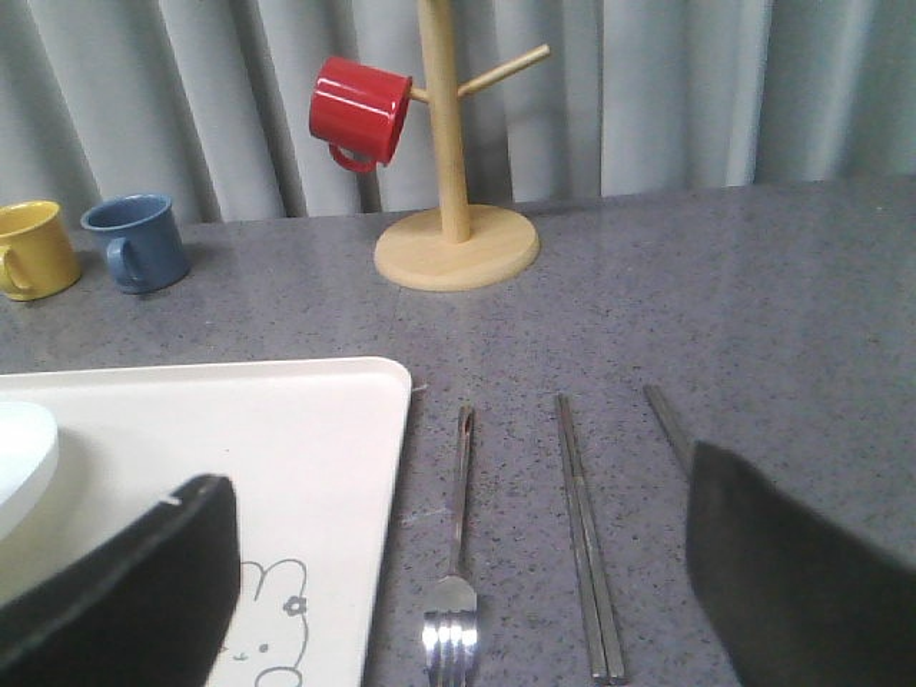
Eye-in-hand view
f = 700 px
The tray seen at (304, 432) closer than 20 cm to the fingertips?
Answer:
no
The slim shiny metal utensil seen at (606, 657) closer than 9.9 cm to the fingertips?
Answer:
no
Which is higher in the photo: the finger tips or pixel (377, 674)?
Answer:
the finger tips
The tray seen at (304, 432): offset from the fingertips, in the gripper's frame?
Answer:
left by 9.9 cm, down by 14.8 cm and forward by 29.5 cm
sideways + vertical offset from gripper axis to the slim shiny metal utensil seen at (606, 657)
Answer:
right by 6.1 cm and down by 16.9 cm
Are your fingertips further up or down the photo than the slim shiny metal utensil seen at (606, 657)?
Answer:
up
